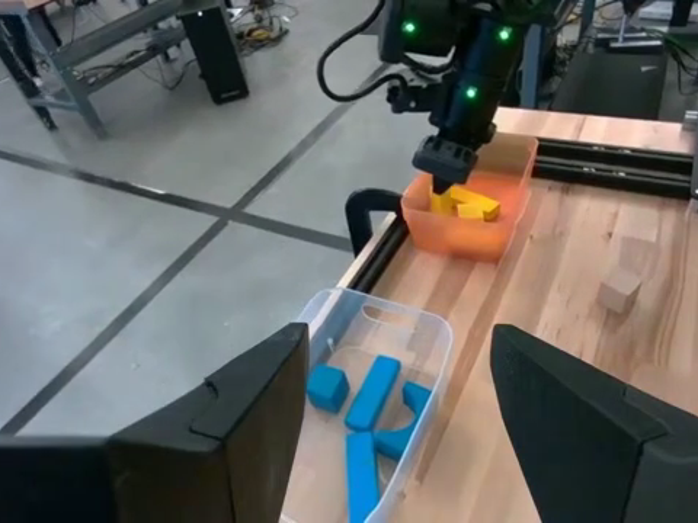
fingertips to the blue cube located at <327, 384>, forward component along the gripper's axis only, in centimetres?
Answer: The blue cube located at <327, 384> is 27.2 cm ahead.
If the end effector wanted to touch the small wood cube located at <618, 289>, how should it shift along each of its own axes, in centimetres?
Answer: In gripper coordinates, the offset from the fingertips to the small wood cube located at <618, 289> is 23.8 cm right, 12.4 cm down and 33.0 cm forward.
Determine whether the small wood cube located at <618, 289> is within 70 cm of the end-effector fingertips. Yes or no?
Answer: Yes
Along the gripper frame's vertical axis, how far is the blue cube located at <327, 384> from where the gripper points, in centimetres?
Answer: In the gripper's frame, the vertical correction needed to align with the blue cube located at <327, 384> is 19.4 cm down.
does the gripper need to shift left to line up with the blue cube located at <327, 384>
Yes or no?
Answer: Yes
